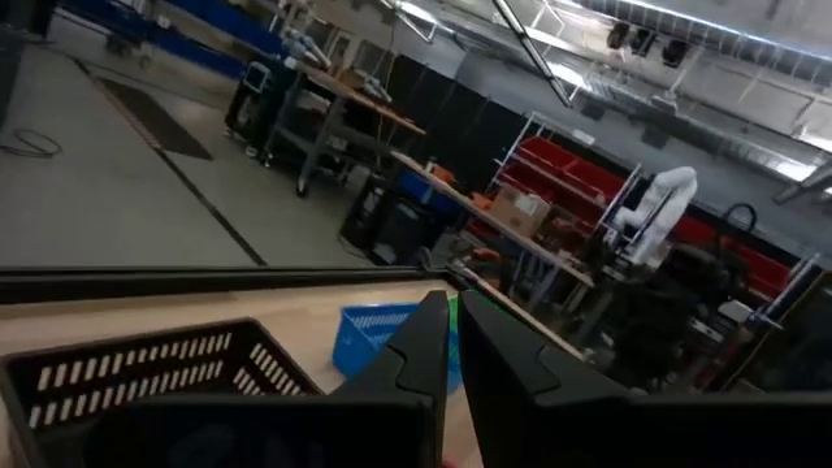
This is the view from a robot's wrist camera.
Calculate the tool-frame translation, excluding approach, that aligns the gripper with the black basket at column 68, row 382.
Options: 20.7 centimeters right; 10.0 centimeters down | 20.7 centimeters right; 10.0 centimeters up | 20.7 centimeters left; 10.0 centimeters up | 20.7 centimeters left; 10.0 centimeters down
20.7 centimeters left; 10.0 centimeters down

How far past the fingertips, in the pointing direction, is the black basket?
Options: 9.4 centimeters | 16.2 centimeters
9.4 centimeters

